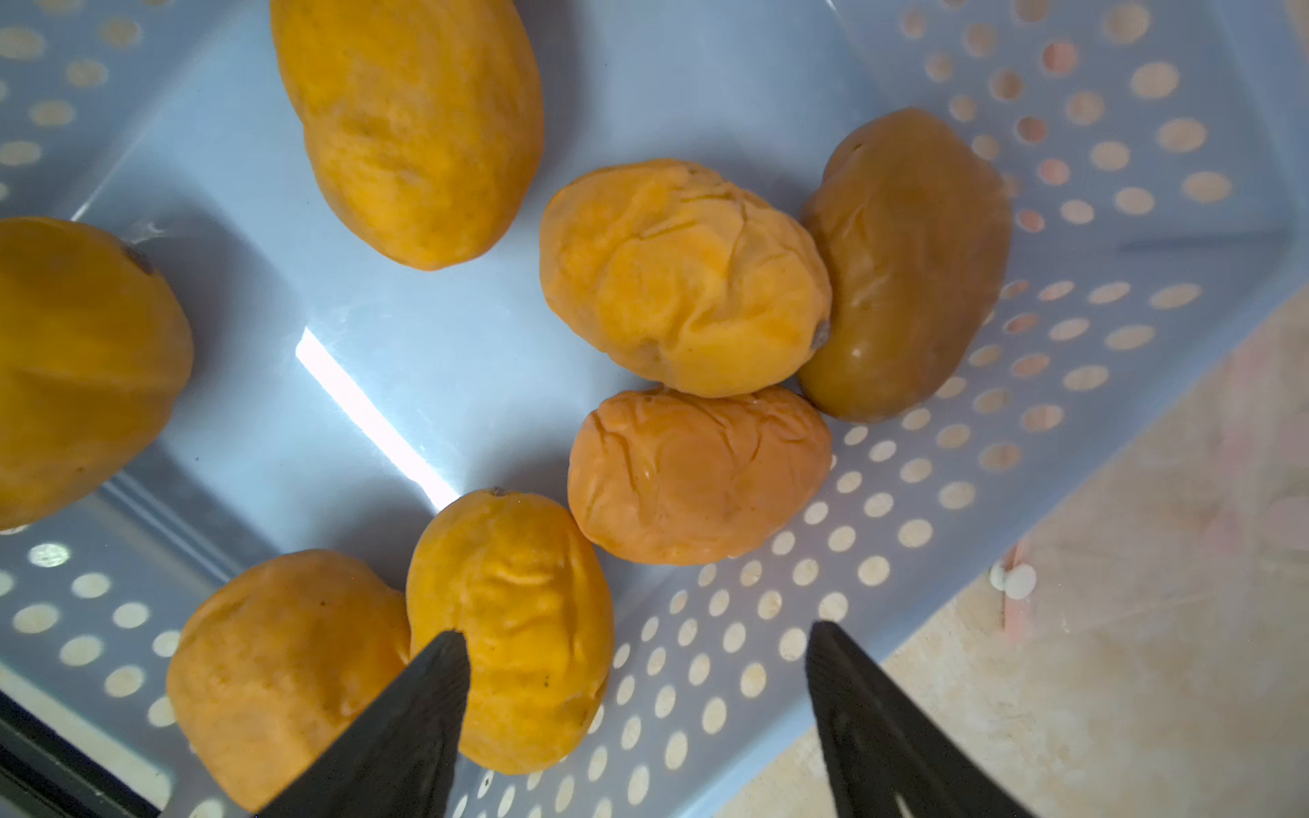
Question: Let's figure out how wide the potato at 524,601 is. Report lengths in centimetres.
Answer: Just about 6.1 centimetres.

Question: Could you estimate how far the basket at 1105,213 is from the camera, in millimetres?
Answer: Estimated at 127 millimetres.

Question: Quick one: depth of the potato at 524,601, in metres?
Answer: Close to 0.135 metres.

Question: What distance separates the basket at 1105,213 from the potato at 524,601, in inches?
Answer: approx 7.6 inches

